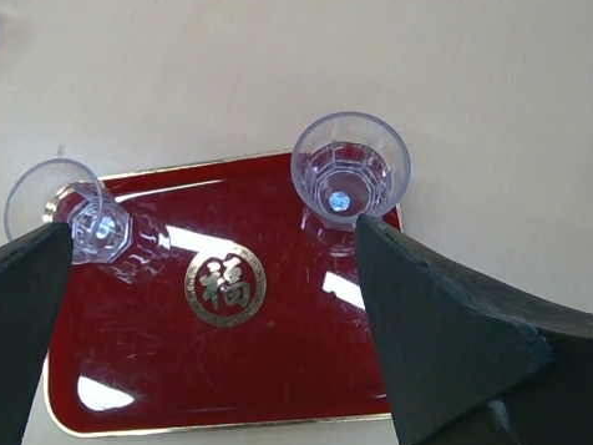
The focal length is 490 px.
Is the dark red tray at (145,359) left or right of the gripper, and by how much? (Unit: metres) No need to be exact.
left 0.05
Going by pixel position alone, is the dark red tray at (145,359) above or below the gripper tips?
below
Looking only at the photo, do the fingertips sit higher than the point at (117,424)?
yes
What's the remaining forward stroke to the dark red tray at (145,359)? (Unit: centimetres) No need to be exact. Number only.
3
